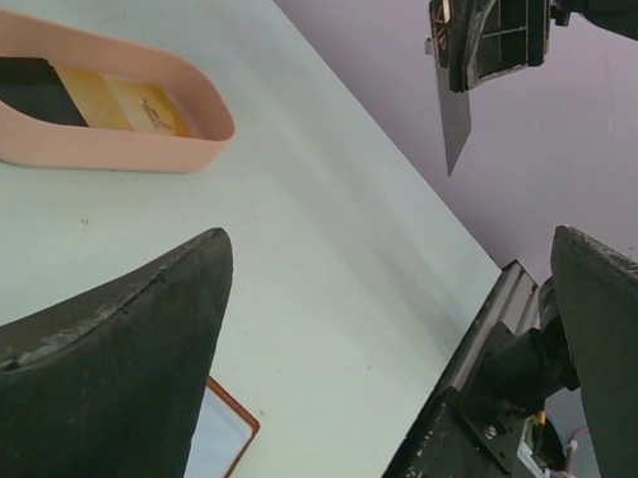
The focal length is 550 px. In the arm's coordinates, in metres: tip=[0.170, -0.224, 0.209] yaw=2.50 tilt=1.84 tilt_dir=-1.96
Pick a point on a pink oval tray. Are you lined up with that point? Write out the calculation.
Pink oval tray: at (21, 139)
Spot straight below the gripper: below the image
Gap right in the image ~ -0.125 m
Gap up in the image ~ 0.157 m
Image right, in the arm's axes = (cos(yaw), sin(yaw)) = (cos(2.50), sin(2.50)) = (-0.801, 0.598)
Image up, in the arm's axes = (-sin(yaw), cos(yaw)) = (-0.598, -0.801)
Move = gap right * image right + gap up * image up = -0.125 * (-0.801, 0.598) + 0.157 * (-0.598, -0.801) = (0.006, -0.201) m
New position = tip + move = (0.170, -0.224) + (0.006, -0.201) = (0.176, -0.425) m
Length of the move = sqrt(0.006**2 + (-0.201)**2) = 0.201 m
Lined up (within 0.02 m)? 0.201 >= 0.02, so no
